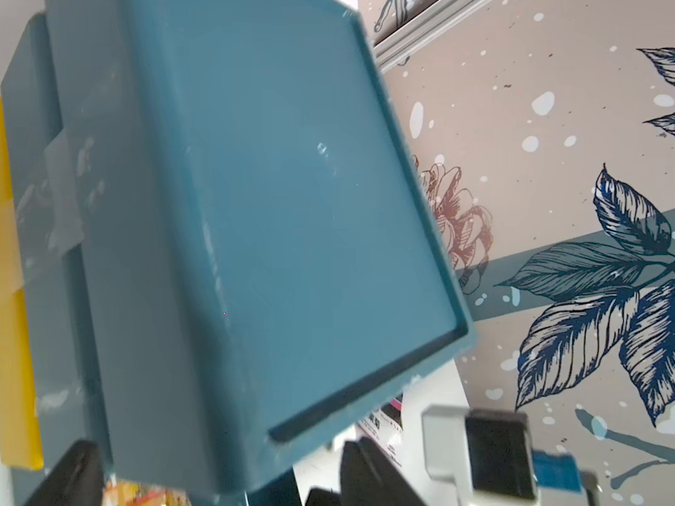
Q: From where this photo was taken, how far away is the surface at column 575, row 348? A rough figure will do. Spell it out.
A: Seventy-seven centimetres.
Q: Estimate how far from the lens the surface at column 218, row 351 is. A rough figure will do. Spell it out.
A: Twelve centimetres.
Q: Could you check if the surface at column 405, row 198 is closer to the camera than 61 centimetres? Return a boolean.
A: True
